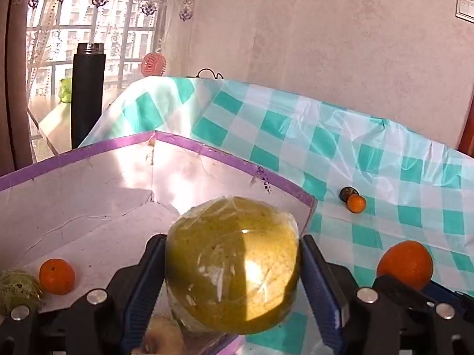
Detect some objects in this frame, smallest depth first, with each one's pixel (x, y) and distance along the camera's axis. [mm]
black bottle: [88, 71]; 437 mm
small orange fruit: [356, 203]; 485 mm

